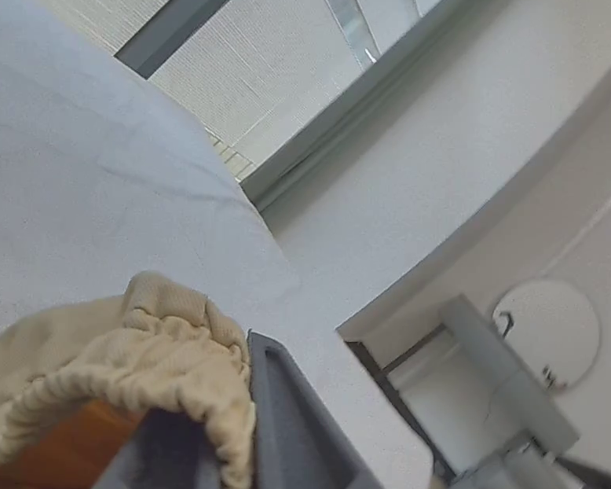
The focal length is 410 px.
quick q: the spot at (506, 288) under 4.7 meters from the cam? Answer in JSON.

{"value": true}

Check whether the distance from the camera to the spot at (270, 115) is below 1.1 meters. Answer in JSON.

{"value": false}

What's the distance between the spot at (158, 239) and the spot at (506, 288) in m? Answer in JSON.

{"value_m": 2.26}

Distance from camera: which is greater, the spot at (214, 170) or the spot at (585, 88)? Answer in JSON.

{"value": "spot at (585, 88)"}

